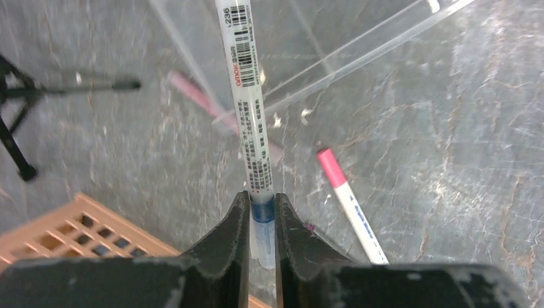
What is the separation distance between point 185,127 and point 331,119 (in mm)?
131

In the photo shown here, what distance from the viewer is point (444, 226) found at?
24.5 cm

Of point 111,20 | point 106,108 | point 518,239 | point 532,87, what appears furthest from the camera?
point 106,108

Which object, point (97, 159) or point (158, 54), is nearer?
point (158, 54)

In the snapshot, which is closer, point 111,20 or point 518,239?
point 518,239

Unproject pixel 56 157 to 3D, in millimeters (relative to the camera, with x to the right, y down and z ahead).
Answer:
(-238, 4, 341)

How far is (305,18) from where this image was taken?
23.1 centimetres

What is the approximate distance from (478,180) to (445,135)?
41 mm

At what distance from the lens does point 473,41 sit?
0.207 metres

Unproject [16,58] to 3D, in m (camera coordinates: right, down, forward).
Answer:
(-0.262, -0.098, 0.318)

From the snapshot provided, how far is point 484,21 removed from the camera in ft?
0.664

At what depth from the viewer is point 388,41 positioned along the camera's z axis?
0.221 metres

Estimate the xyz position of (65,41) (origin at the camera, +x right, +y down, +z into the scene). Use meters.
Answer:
(-0.196, -0.106, 0.295)

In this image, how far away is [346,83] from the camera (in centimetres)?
23.6

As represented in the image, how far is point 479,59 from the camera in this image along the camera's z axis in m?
0.209

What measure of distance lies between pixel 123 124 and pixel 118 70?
0.166ft

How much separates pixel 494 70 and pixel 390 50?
0.068 m

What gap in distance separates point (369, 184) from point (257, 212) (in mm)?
139

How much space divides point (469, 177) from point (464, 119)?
4.3 cm

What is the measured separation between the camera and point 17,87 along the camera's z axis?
0.285 meters

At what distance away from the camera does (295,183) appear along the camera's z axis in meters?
0.270

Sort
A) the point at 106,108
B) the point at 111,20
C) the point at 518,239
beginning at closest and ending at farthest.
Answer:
1. the point at 518,239
2. the point at 111,20
3. the point at 106,108

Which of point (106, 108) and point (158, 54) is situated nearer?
point (158, 54)
